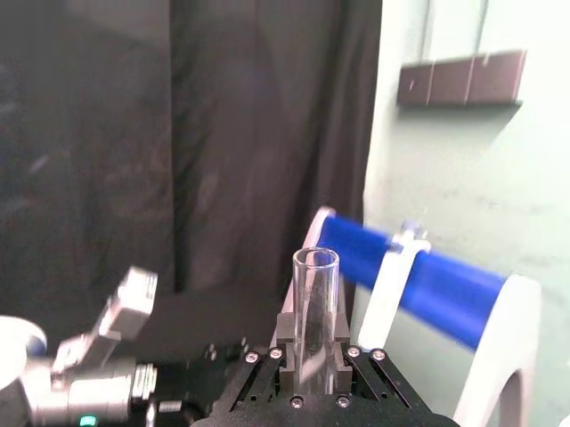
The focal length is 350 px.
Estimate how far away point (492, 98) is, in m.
0.63
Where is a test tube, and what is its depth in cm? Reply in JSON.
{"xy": [317, 333], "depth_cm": 13.6}
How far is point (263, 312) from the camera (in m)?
0.77
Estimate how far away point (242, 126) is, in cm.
78.4
